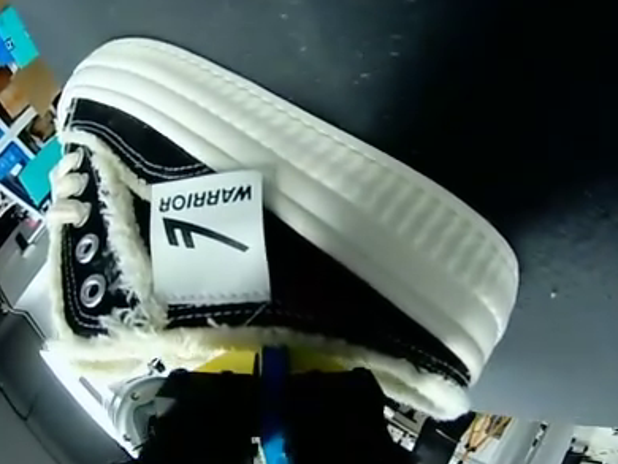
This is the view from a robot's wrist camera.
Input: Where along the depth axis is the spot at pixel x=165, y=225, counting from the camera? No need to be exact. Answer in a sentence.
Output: The distance from the camera to the spot at pixel x=165, y=225 is 9 centimetres.
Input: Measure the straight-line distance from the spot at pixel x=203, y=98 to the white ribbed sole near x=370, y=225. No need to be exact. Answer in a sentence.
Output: Going straight from the spot at pixel x=203, y=98 to the white ribbed sole near x=370, y=225 covers 7 centimetres.
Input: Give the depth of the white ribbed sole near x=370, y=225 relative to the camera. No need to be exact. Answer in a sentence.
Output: The photo places the white ribbed sole near x=370, y=225 at a depth of 9 centimetres.
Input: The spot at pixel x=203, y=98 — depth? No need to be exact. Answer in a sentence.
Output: The camera is separated from the spot at pixel x=203, y=98 by 10 centimetres.
